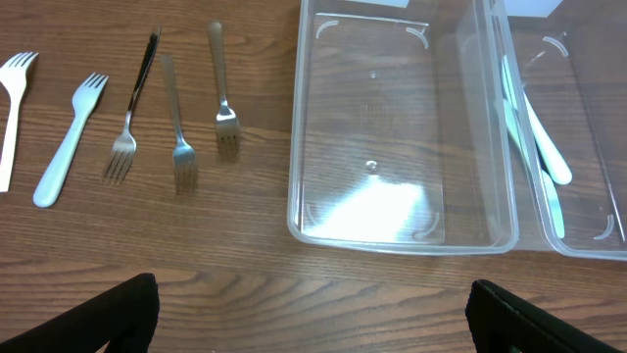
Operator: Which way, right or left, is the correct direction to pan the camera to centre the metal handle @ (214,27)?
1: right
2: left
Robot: 2
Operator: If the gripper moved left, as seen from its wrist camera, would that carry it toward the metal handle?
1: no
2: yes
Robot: 2
